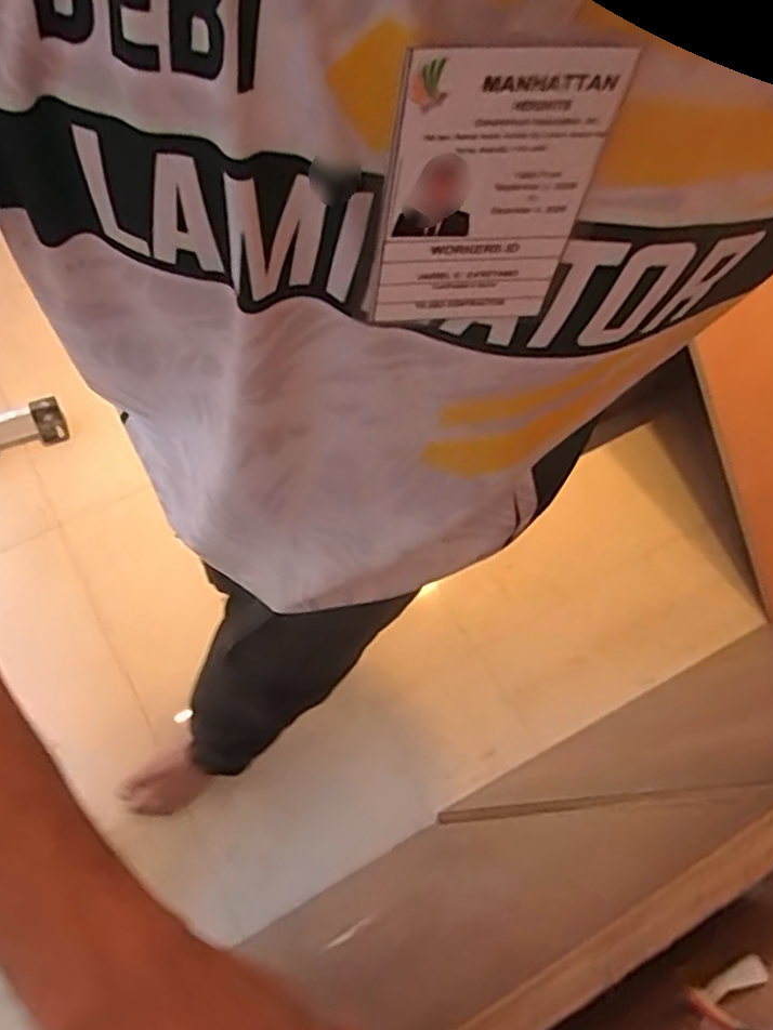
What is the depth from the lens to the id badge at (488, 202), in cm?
20.7
